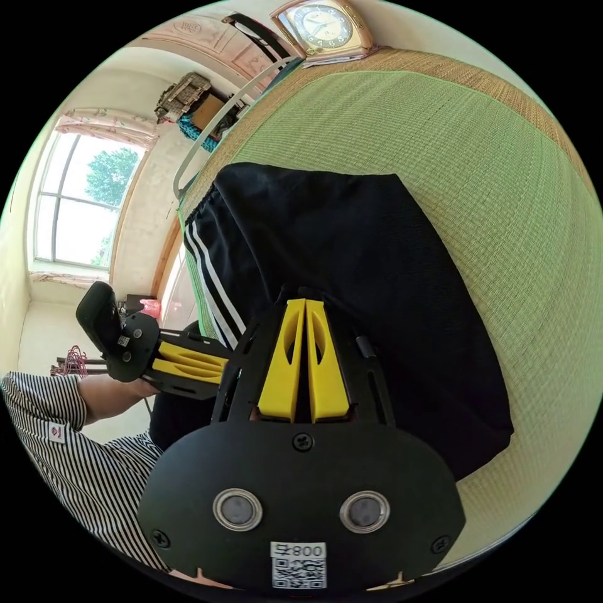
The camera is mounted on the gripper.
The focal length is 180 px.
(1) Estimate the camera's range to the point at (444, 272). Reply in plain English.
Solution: Looking through the camera, the point at (444, 272) is about 4.7 inches away.
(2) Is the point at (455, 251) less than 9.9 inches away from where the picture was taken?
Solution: yep
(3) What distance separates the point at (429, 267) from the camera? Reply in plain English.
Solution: From the viewpoint of this photo, the point at (429, 267) is 5.0 inches away.
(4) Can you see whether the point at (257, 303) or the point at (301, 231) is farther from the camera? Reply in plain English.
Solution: Of the pair the point at (257, 303) and the point at (301, 231), the one farther out is the point at (257, 303).
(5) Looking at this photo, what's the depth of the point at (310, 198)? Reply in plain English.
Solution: Looking through the camera, the point at (310, 198) is about 7.4 inches away.
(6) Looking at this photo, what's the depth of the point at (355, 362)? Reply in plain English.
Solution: The camera is separated from the point at (355, 362) by 3.0 inches.
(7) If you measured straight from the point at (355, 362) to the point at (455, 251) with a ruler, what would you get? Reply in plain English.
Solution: The vector from the point at (355, 362) to the point at (455, 251) has a length of 5.7 inches.
